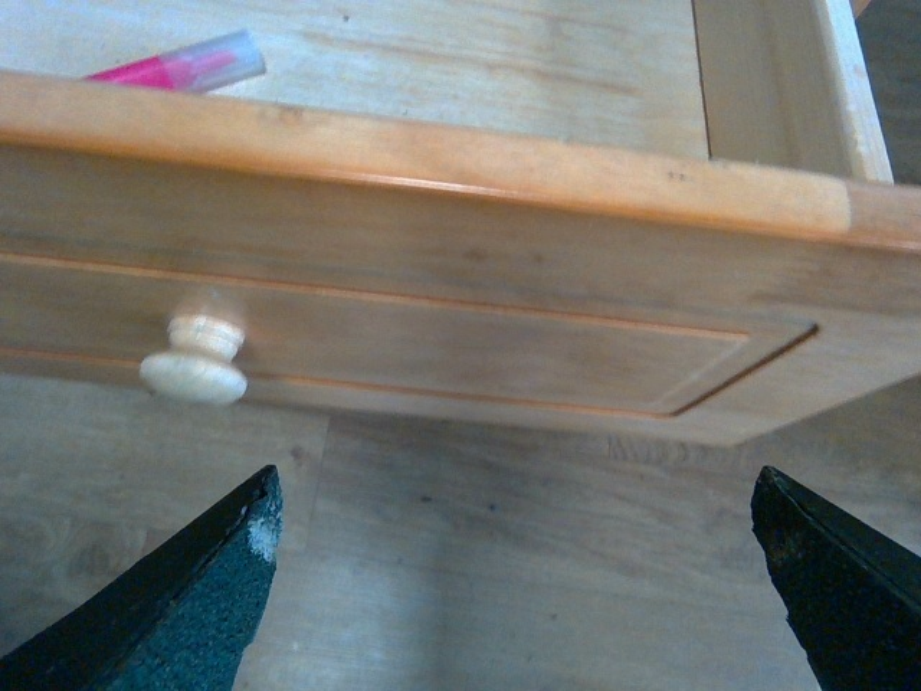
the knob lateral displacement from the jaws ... 7.1 centimetres left
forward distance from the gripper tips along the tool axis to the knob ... 4.0 centimetres
